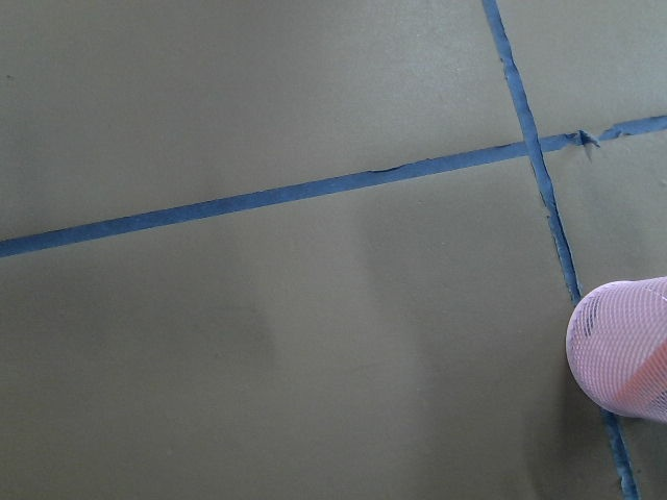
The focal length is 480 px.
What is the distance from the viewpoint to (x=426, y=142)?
12.49 inches

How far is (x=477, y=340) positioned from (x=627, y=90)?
8.00 inches

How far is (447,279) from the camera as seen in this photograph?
0.303 m

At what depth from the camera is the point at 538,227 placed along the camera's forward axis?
0.312 metres

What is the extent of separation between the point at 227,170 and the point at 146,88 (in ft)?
0.253

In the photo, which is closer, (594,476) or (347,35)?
(594,476)

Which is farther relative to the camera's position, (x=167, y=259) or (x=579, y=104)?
(x=579, y=104)

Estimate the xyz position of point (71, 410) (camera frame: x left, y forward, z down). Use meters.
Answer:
(0.152, 0.280, 0.092)

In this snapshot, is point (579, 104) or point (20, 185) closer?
point (20, 185)

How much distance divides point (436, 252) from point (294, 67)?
0.504 ft

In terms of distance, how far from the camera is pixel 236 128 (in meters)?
0.313

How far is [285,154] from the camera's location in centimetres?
31.1

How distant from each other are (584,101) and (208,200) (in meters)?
0.259

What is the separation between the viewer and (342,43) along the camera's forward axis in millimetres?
326

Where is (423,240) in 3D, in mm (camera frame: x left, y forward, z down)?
(-57, 307, -8)

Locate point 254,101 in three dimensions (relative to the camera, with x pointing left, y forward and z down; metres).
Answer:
(0.052, 0.316, -0.099)

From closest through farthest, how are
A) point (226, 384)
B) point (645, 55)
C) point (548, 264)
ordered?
1. point (226, 384)
2. point (548, 264)
3. point (645, 55)

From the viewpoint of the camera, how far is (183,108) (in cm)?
31.3

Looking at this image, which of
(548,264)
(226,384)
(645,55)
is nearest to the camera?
(226,384)

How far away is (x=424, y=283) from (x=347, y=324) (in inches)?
2.14

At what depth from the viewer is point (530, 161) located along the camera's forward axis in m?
0.319

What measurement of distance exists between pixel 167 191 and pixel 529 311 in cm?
23.9

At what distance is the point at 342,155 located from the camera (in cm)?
31.3
